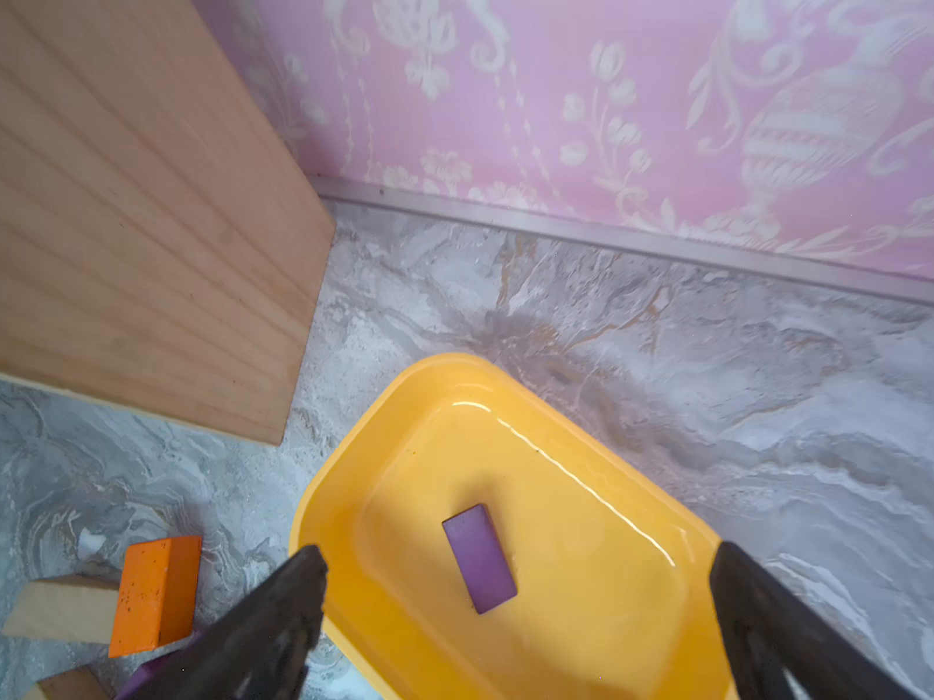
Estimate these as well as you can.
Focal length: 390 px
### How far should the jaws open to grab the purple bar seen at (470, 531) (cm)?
Approximately 3.0 centimeters.

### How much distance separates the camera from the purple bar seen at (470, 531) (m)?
Estimated at 0.261 meters.

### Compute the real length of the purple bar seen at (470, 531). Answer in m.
Around 0.062 meters, longest side.

